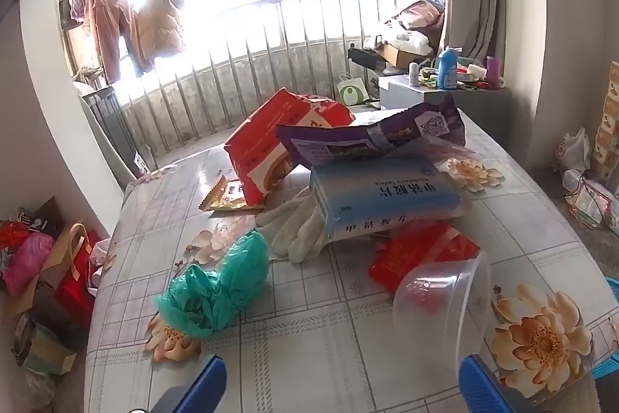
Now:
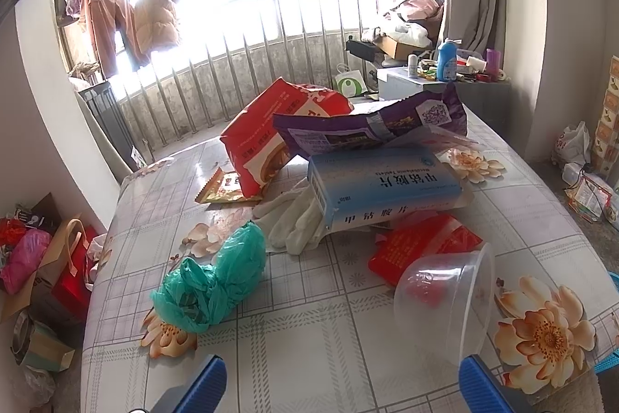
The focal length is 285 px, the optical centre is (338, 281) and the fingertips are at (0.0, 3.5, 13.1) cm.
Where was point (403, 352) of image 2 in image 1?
[402, 357]
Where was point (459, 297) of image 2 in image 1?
[455, 304]
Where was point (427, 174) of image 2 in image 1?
[425, 184]
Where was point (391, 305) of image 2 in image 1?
[390, 312]
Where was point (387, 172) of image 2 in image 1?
[387, 182]
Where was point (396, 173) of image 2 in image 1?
[396, 183]
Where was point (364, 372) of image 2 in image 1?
[364, 376]
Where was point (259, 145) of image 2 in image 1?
[263, 154]
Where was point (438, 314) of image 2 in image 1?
[436, 320]
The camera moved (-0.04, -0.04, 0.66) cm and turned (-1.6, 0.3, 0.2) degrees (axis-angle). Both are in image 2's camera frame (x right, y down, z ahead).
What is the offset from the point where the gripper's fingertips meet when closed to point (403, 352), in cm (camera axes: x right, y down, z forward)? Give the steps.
In image 1: (402, 357)
Lens distortion: small
Without the rotation = (402, 357) rotated by (1.6, -0.3, -0.2) degrees = (400, 348)
Shift in y = 348 - 352 = -4 px, too small to triangulate
Depth by eye ≈ 20.0 cm
Right of the camera ≈ 4.8 cm
Down from the camera ≈ 5.2 cm
From the fingertips = (right, down, depth) - fingertips = (4.8, 5.2, 20.0) - (0.0, 3.5, 13.1) = (4.8, 1.7, 6.9) cm
Is that point where the fingertips would close? no
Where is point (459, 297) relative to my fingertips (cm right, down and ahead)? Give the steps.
In image 1: (455, 304)
Lens distortion: small
Without the rotation = (455, 304) rotated by (1.6, -0.3, -0.2) degrees = (453, 296)
Shift in x = 453 - 459 = -6 px, too small to triangulate
Depth by eye ≈ 14.0 cm
Right of the camera ≈ 6.4 cm
Down from the camera ≈ 0.9 cm
From the fingertips = (right, down, depth) - fingertips = (6.4, 0.9, 14.0) - (0.0, 3.5, 13.1) = (6.4, -2.6, 0.9) cm
Is that point where the fingertips would close? no
